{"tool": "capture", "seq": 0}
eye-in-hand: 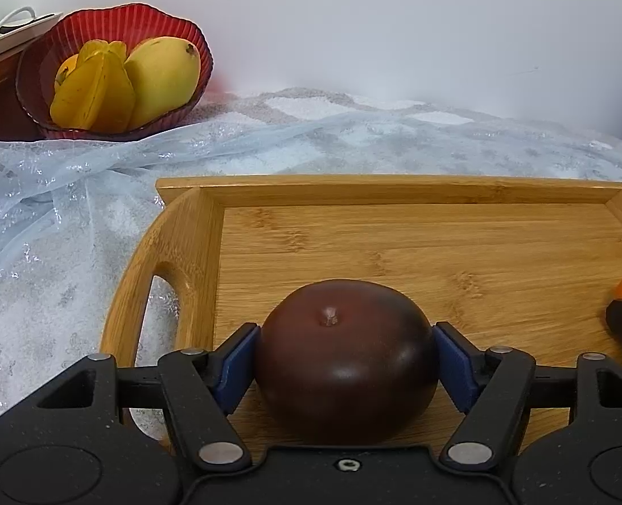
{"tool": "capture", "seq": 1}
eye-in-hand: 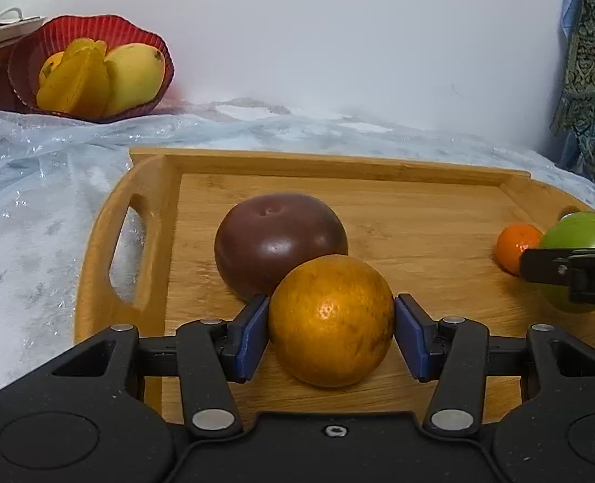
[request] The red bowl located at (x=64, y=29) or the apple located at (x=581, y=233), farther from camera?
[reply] The red bowl.
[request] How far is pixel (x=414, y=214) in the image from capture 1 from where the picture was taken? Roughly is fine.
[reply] Roughly 12 in.
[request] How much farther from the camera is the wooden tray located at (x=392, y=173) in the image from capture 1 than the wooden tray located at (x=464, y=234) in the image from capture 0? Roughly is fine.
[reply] 4 in.
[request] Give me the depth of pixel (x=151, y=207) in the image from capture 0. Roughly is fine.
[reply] Roughly 11 in.
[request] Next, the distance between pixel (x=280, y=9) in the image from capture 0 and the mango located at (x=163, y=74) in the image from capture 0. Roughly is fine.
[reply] Roughly 9 in.
